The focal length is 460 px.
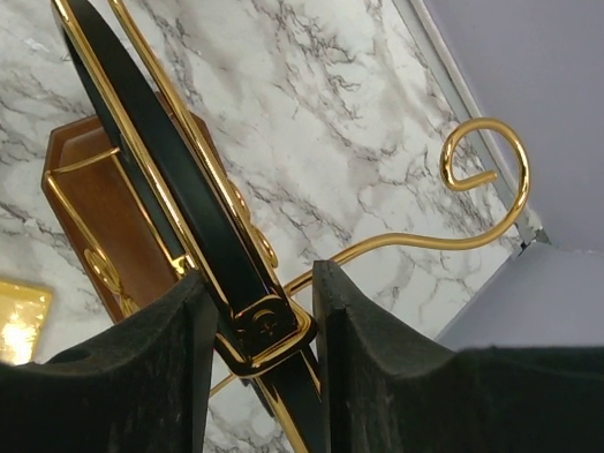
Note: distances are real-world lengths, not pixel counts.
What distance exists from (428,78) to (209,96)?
24.0cm

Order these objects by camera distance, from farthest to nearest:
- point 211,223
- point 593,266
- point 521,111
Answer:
point 593,266
point 521,111
point 211,223

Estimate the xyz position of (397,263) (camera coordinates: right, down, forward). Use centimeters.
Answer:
(10.4, 4.0, 50.1)

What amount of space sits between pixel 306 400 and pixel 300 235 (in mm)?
311

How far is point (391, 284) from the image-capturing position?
502 mm

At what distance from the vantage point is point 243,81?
403mm

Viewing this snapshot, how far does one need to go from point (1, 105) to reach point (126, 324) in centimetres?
32.5

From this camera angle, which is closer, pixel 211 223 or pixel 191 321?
pixel 191 321

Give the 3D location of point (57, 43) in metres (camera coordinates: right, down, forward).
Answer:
(-0.190, -0.142, 0.338)

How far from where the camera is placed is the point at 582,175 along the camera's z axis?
1.599 ft

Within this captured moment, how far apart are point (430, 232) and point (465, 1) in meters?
0.240

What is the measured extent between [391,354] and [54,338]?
0.374 m

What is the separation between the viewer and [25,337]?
0.349 m

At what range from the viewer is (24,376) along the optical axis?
0.041 meters

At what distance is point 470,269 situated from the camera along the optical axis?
0.547 metres

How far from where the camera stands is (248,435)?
456 mm

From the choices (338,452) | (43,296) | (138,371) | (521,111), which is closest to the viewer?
(138,371)

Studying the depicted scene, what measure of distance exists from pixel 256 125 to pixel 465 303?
0.331 meters

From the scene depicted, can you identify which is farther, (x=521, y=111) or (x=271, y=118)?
(x=521, y=111)

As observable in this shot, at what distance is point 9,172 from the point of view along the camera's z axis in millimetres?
338

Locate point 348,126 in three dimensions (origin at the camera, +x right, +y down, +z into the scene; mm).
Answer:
(47, -101, 454)

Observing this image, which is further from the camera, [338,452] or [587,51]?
[587,51]

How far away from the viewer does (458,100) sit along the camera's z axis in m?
0.506
